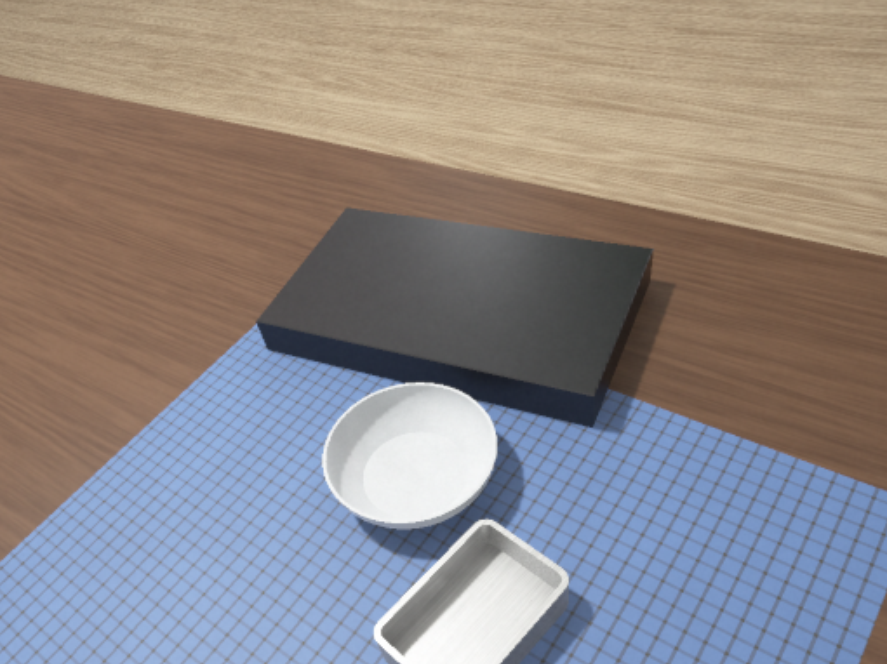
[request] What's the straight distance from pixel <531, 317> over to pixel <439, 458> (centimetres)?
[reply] ~9.5 cm
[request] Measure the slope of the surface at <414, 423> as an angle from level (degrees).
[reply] ~40°
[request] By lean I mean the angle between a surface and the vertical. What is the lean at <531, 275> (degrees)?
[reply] ~90°
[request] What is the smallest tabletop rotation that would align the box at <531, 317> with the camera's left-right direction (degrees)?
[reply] ~23°
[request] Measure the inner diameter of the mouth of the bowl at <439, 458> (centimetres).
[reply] ~8.4 cm
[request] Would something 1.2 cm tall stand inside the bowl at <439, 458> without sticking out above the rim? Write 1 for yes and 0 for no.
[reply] 1
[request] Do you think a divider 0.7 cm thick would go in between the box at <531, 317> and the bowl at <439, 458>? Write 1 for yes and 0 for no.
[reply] 1
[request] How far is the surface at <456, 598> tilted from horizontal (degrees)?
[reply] ~0°
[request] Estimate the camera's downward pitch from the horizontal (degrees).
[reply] ~43°
